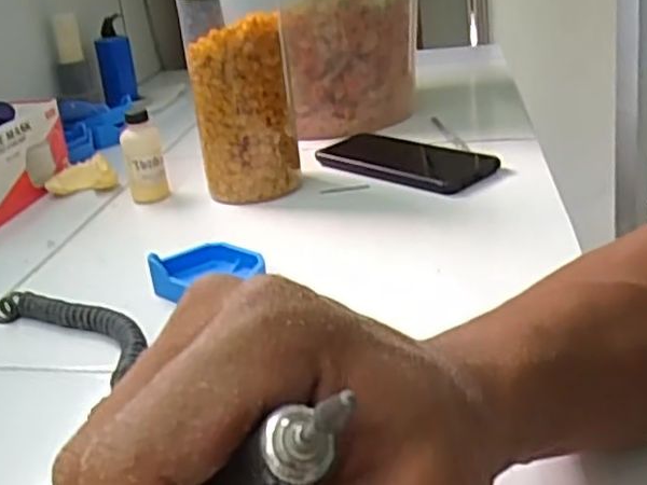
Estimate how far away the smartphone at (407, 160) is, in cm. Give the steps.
Edge pixels: (323, 147), (489, 177)
Real size across the view ~ 15.7 cm
Size in the image = sqrt((489 - 323)**2 + (177 - 147)**2) = 169 px
Focal length ~ 740 px
Distance from the camera = focal length * real size / size in the image = 740 * 15.7 / 169 = 68.7 cm
